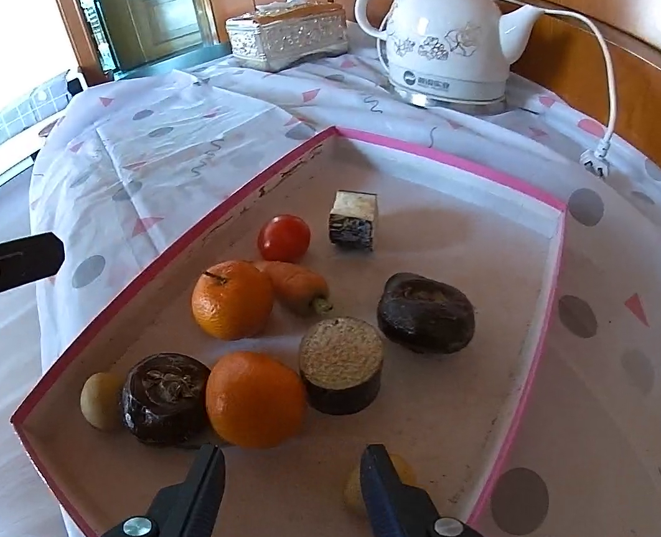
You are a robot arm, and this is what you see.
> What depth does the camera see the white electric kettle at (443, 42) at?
I'd estimate 353 mm.
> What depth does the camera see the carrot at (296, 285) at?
I'd estimate 188 mm.
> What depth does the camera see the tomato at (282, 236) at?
I'd estimate 213 mm.
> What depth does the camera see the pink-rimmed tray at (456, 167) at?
I'd estimate 263 mm.
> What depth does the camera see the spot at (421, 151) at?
I'd estimate 276 mm.
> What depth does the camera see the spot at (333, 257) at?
I'd estimate 229 mm.
